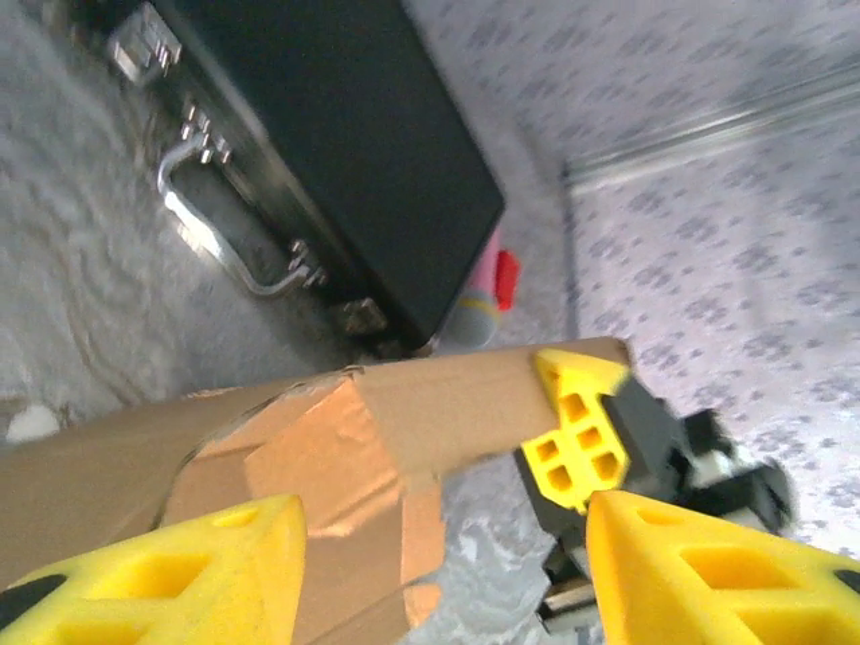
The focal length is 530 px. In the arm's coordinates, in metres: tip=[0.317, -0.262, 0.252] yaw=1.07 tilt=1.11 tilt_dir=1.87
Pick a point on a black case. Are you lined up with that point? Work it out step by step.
Black case: at (356, 160)
Where the gripper would land if it went straight down: (10, 485)
Error right in the picture ≈ 0.131 m
Error up in the picture ≈ 0.197 m
Picture right, in the arm's axes = (cos(yaw), sin(yaw)) = (cos(1.07), sin(1.07)) = (0.480, 0.877)
Picture up, in the arm's axes = (-sin(yaw), cos(yaw)) = (-0.877, 0.480)
Move = error right * picture right + error up * picture up = 0.131 * (0.480, 0.877) + 0.197 * (-0.877, 0.480) = (-0.110, 0.209) m
Target = tip + move = (0.317, -0.262) + (-0.110, 0.209) = (0.207, -0.053) m
Length of the move = sqrt((-0.110)^2 + 0.209^2) = 0.236 m
Lined up (within 0.02 m)? 0.236 >= 0.02, so no
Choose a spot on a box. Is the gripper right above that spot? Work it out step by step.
Box: at (359, 440)
Where the gripper would land if it went straight down: (10, 485)
Error right in the picture ≈ 0.022 m
Error up in the picture ≈ 0.016 m
Picture right, in the arm's axes = (cos(yaw), sin(yaw)) = (cos(1.07), sin(1.07)) = (0.480, 0.877)
Picture up, in the arm's axes = (-sin(yaw), cos(yaw)) = (-0.877, 0.480)
Move = error right * picture right + error up * picture up = 0.022 * (0.480, 0.877) + 0.016 * (-0.877, 0.480) = (-0.003, 0.027) m
Target = tip + move = (0.317, -0.262) + (-0.003, 0.027) = (0.314, -0.235) m
Length of the move = sqrt((-0.003)^2 + 0.027^2) = 0.027 m
Lined up (within 0.02 m)? 0.027 >= 0.02, so no
